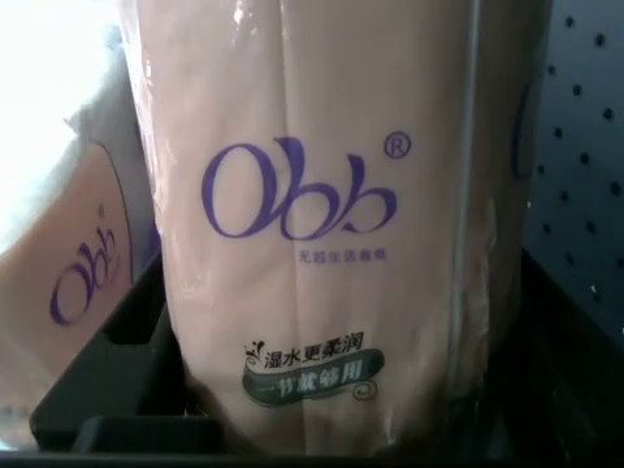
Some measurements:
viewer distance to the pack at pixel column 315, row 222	2.7 inches
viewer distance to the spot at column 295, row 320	2.9 inches
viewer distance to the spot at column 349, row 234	2.7 inches
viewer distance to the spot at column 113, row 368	3.0 inches
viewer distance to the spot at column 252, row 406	3.1 inches
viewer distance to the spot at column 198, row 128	2.5 inches
